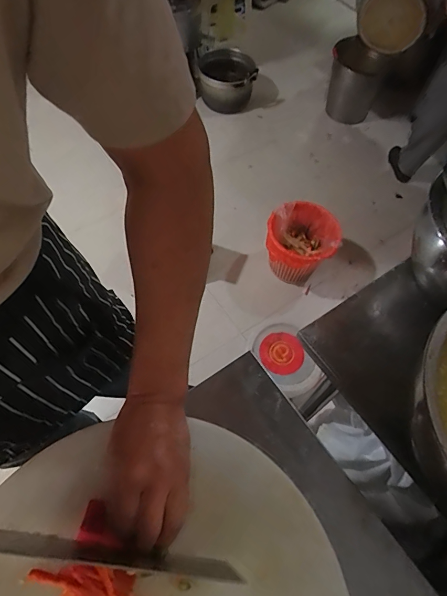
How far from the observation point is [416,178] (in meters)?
1.690

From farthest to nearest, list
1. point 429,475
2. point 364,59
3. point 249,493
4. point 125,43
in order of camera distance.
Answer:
point 364,59, point 429,475, point 249,493, point 125,43

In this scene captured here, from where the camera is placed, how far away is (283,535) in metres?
0.353

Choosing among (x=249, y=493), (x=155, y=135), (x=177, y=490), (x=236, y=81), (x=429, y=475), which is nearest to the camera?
(x=155, y=135)

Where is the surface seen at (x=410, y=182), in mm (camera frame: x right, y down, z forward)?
(860, -532, 1696)

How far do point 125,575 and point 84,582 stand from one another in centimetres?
3.6

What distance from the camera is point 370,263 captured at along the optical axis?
4.970ft

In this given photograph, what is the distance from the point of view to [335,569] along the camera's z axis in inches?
13.28

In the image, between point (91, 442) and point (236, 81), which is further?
point (236, 81)

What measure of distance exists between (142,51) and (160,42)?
18 mm

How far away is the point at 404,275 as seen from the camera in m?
0.651

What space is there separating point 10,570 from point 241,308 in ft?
3.661

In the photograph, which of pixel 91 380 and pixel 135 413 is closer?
pixel 135 413

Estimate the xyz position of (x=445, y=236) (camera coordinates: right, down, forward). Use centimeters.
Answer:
(30.4, -8.4, 50.7)

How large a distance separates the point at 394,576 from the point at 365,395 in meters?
0.219

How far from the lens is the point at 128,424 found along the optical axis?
1.111 feet

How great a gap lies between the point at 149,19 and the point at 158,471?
0.333 metres

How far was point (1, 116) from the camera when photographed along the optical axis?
0.736ft

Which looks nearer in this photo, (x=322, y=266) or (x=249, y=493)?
(x=249, y=493)

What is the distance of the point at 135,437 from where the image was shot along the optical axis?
33.0 cm

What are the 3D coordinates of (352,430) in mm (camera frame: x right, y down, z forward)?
(291, 298, 831)

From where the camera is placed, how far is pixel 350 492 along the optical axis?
0.391 meters

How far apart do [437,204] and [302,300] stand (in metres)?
1.066
